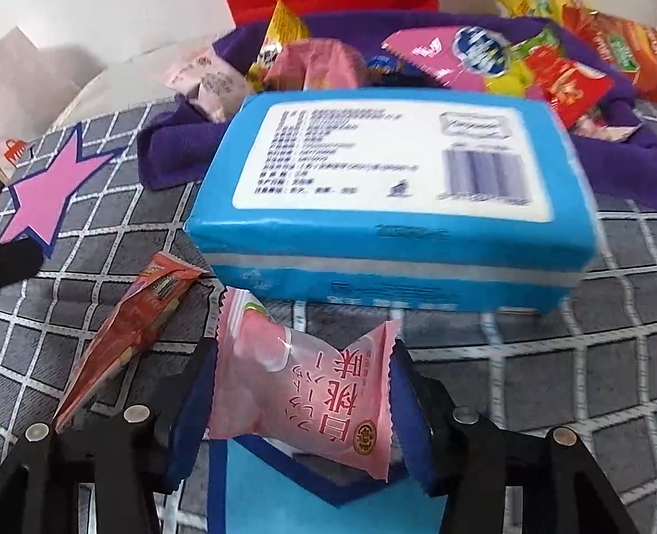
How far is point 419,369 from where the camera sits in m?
0.136

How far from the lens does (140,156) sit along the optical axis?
211 mm

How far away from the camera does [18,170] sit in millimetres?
288

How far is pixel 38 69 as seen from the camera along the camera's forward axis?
0.333 meters

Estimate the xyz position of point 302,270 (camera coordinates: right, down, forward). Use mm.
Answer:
(-10, 1, 134)

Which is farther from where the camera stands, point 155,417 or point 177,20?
point 177,20

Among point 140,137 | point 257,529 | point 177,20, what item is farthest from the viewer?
point 177,20

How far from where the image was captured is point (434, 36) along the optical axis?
0.173 metres

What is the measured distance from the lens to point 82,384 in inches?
4.66

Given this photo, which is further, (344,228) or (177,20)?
(177,20)

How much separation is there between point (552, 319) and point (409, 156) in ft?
0.320

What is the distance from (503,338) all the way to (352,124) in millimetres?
109

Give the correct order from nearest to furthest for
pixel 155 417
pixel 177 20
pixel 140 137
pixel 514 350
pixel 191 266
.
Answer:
pixel 155 417 → pixel 514 350 → pixel 191 266 → pixel 140 137 → pixel 177 20

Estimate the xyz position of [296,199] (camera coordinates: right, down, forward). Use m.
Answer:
(-0.011, -0.023, 0.119)

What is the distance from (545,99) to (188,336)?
0.247 m

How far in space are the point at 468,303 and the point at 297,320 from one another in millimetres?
74

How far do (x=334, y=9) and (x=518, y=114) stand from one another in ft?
0.885

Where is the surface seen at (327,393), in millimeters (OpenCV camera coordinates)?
(0, 39, 105)

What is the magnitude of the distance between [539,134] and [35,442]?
7.60 inches

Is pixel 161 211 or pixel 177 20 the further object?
pixel 177 20

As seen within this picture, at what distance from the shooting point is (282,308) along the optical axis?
0.517 ft

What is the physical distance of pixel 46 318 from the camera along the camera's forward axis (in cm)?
17.4

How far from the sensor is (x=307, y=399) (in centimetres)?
10.5
